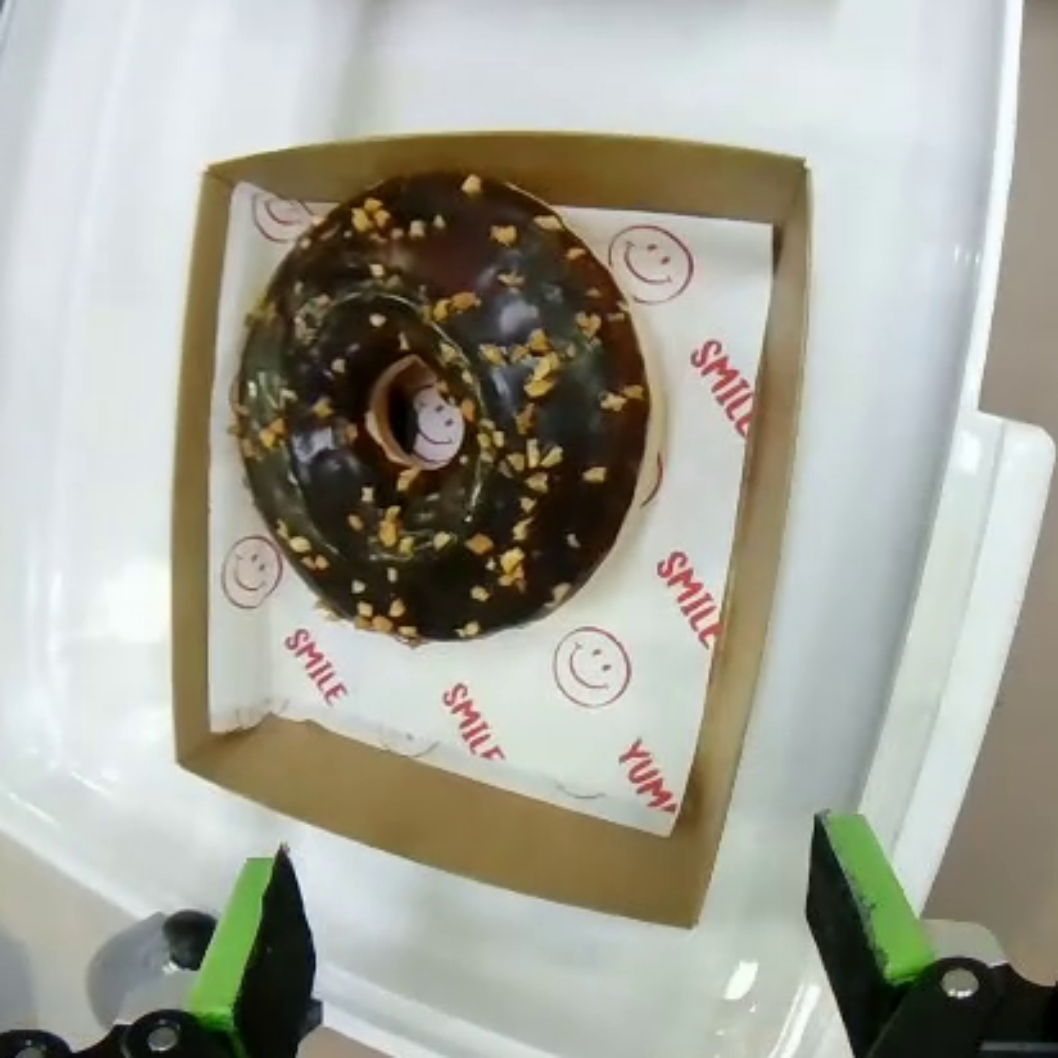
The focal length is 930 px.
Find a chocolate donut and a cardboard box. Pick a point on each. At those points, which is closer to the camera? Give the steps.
Chocolate donut: at (520, 394), depth ≈ 15.7 cm
Cardboard box: at (389, 802), depth ≈ 20.9 cm
Depths: 15.7 < 20.9
Answer: chocolate donut
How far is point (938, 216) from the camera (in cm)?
15.3
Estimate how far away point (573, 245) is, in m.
0.16
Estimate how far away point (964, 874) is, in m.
0.18
